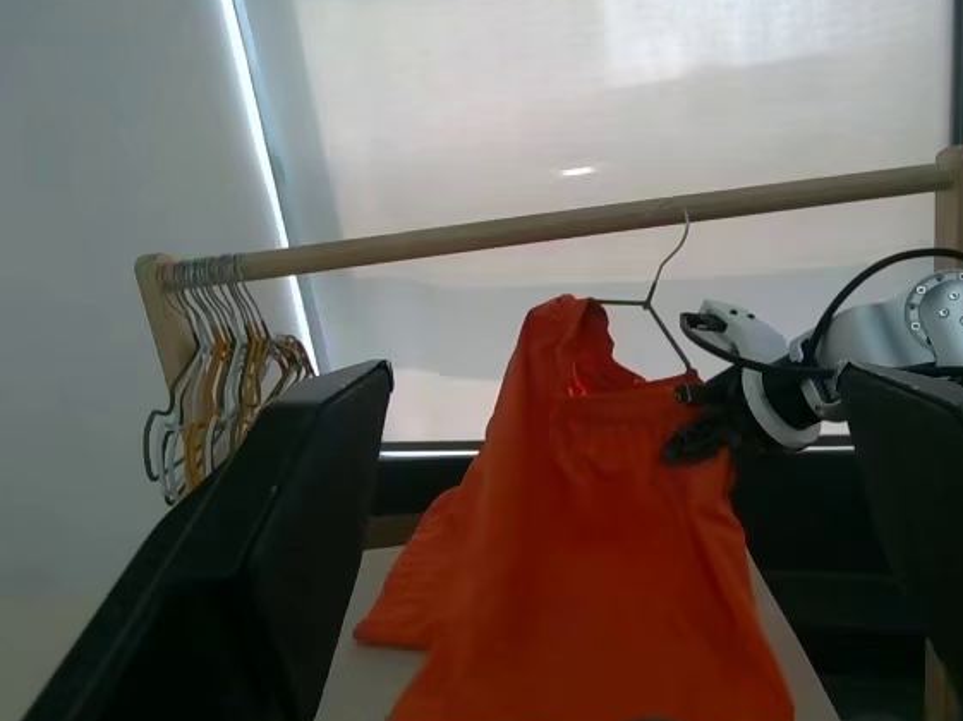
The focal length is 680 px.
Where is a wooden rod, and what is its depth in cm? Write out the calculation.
Location: (730, 203)
Edge pixels: (241, 267), (953, 174)
Apparent size = √((953 - 241)² + (267 - 174)²) = 718 px
True size ≈ 68.7 cm
Depth = focal length × true size / apparent size = 680 × 68.7 / 718 = 65.1 cm
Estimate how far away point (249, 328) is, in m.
0.721
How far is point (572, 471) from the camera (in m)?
0.568
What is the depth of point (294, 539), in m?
0.067
